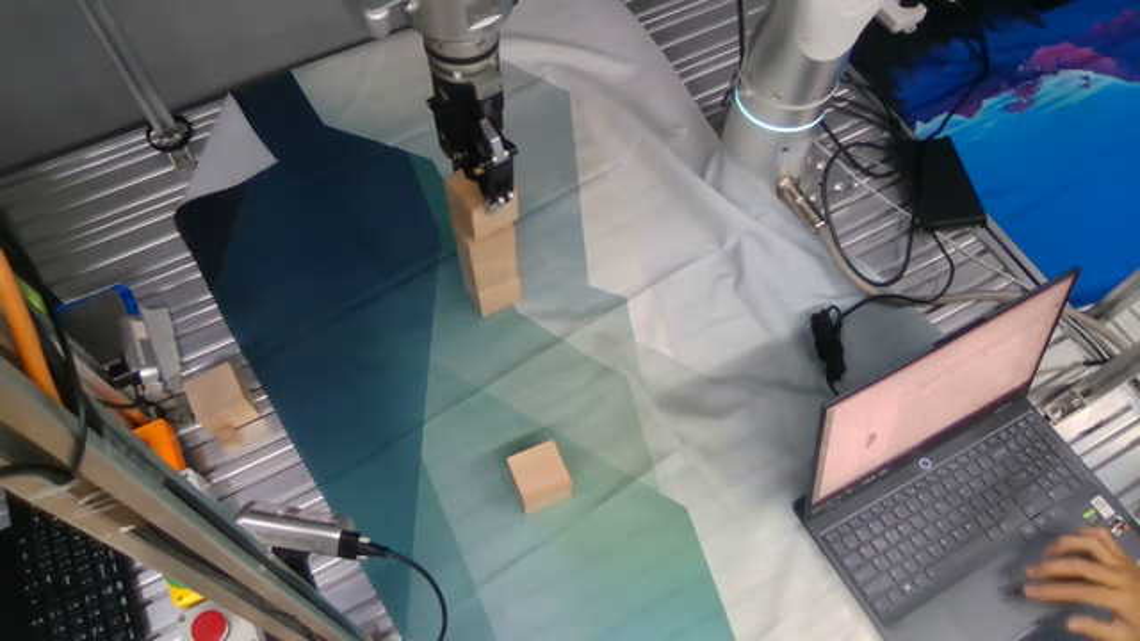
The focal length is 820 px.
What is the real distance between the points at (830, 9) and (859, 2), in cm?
3.5
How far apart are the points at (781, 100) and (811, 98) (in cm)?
3.8
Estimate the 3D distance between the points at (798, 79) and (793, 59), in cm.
3.2
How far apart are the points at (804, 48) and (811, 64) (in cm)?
3.0
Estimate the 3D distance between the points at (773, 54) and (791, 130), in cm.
12.7
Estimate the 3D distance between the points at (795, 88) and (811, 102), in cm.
4.1
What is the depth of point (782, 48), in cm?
97.1
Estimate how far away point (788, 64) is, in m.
0.985
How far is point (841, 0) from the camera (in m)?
0.889
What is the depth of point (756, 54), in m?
1.014
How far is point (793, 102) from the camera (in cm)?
103.4
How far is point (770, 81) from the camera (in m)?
1.018
